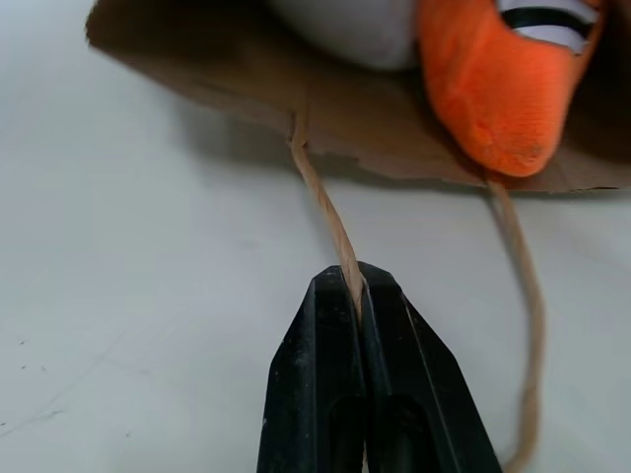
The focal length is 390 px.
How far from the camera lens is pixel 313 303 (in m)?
0.07

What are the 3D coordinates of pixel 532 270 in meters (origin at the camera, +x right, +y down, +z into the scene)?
(0.081, 0.012, 0.140)

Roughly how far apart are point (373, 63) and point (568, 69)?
0.07 metres

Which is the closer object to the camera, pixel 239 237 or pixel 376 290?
pixel 376 290

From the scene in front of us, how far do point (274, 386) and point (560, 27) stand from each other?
13.2 centimetres

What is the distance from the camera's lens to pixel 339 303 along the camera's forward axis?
0.07 metres

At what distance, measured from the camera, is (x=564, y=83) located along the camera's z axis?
0.12 m

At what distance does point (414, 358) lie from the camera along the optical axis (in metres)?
0.07

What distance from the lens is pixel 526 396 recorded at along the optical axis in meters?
0.12

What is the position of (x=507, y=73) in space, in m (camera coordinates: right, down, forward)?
(0.062, -0.051, 0.120)

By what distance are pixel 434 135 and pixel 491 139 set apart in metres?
0.02

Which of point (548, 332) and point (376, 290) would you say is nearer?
point (376, 290)

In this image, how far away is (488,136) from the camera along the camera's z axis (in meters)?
0.13

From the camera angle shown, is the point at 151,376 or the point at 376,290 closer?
the point at 376,290

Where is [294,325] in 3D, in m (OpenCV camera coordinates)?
(-0.003, 0.017, 0.072)

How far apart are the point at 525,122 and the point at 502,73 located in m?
0.02

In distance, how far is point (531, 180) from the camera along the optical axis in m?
0.15

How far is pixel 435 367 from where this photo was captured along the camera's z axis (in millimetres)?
64

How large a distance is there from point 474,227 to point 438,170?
32mm

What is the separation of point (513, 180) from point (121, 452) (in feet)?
0.52

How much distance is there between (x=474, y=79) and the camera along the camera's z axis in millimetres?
126
